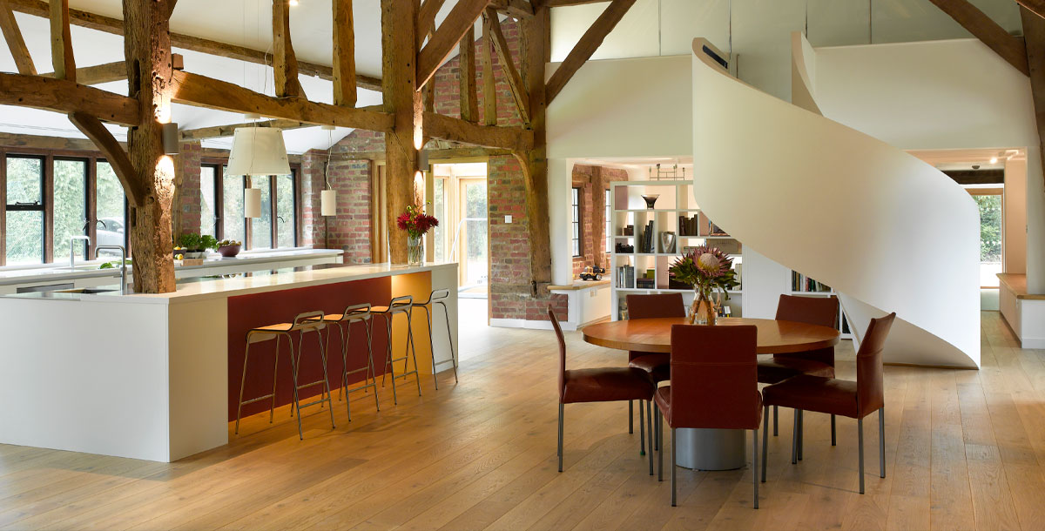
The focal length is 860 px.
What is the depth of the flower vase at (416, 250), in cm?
777.0
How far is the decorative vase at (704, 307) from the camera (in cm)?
489.5
